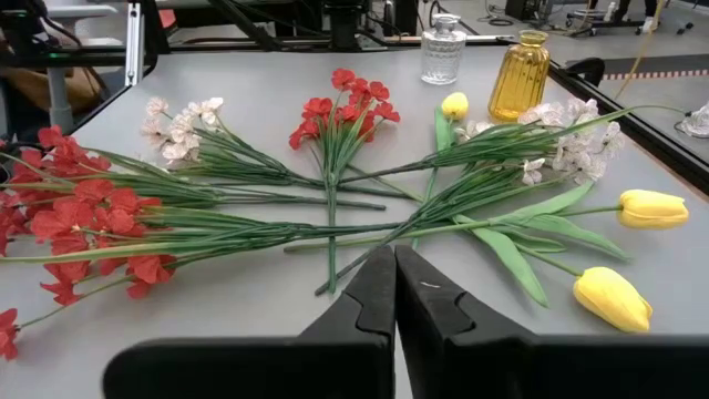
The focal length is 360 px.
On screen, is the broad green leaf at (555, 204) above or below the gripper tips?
above
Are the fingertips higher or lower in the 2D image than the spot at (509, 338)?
higher
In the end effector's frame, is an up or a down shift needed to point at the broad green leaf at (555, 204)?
down
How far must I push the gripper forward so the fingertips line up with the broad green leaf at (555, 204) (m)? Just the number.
0.22
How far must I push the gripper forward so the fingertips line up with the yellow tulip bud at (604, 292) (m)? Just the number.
0.11
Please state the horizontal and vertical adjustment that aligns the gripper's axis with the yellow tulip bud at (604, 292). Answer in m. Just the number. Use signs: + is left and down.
(-0.16, 0.09)
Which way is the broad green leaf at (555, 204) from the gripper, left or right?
right
